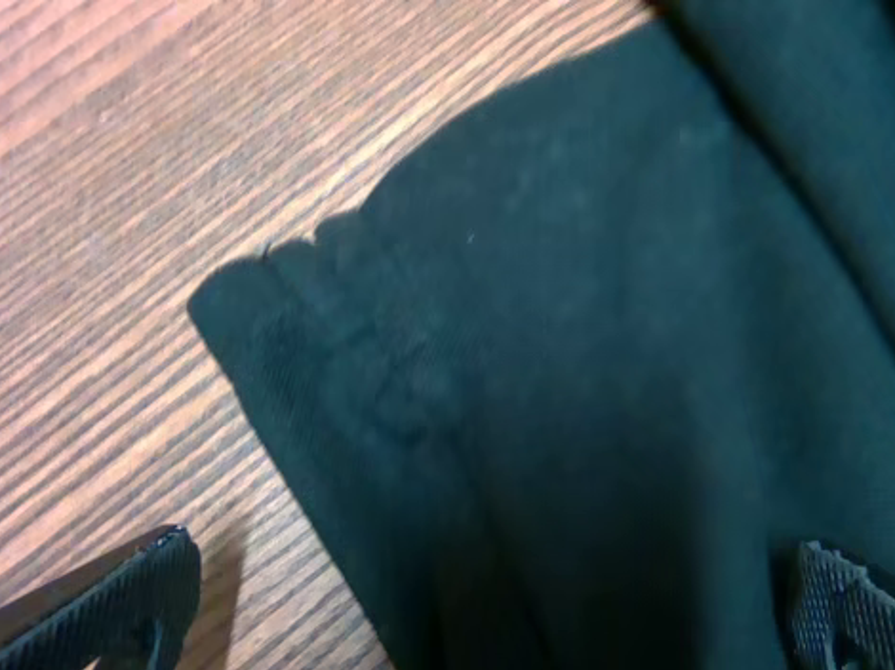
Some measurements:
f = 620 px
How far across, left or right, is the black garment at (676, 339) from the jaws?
0.035 m right
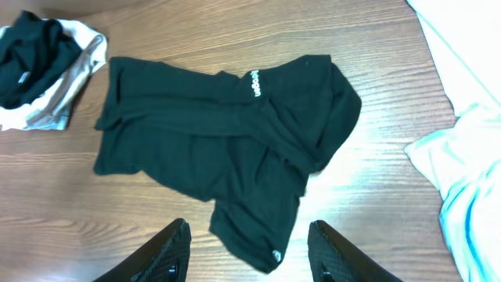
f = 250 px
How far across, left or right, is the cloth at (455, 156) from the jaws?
0.306 m right
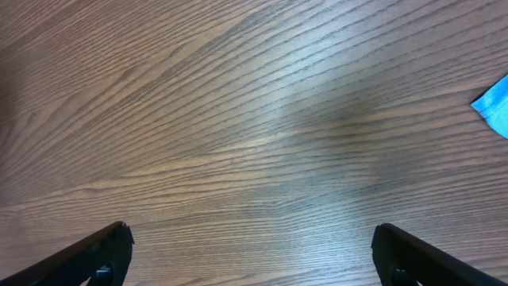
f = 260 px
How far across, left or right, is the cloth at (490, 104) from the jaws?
0.194 m right
